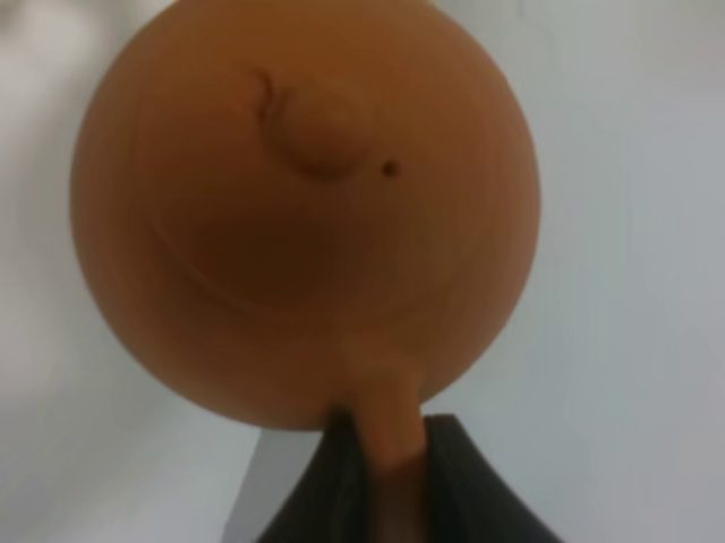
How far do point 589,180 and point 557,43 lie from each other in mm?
68

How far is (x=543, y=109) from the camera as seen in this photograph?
1.063 feet

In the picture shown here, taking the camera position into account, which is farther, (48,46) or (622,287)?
(622,287)

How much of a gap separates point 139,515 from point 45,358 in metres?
0.097

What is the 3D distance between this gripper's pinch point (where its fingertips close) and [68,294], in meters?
0.131

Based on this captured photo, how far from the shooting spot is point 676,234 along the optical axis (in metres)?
0.303

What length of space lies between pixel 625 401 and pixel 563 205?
3.62 inches

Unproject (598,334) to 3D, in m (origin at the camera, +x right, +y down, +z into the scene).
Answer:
(0.105, 0.027, 0.311)

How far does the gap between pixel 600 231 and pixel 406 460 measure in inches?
9.26

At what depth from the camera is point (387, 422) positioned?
105mm

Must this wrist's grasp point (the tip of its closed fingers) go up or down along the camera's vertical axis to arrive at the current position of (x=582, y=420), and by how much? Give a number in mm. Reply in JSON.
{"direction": "down", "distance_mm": 37}

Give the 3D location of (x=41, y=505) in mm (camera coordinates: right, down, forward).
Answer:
(-109, 78, 235)

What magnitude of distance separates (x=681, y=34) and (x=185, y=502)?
0.297 m

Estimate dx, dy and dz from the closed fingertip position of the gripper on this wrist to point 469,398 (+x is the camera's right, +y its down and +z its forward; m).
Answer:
(0.046, 0.029, 0.203)

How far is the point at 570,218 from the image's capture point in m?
0.314

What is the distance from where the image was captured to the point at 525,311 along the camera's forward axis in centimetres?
31.9

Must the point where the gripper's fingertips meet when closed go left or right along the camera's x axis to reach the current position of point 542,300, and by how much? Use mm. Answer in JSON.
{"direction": "right", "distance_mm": 78}

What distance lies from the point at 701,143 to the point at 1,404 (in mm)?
289

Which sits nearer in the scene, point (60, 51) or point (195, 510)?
point (60, 51)

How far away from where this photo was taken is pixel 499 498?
88 mm

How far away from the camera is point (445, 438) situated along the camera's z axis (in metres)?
0.105

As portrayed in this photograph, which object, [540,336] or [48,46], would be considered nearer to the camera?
[48,46]

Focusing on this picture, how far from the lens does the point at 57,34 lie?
178 mm

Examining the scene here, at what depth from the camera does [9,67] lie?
0.558 ft

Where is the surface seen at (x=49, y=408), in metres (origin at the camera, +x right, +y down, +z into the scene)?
(-0.100, 0.043, 0.222)
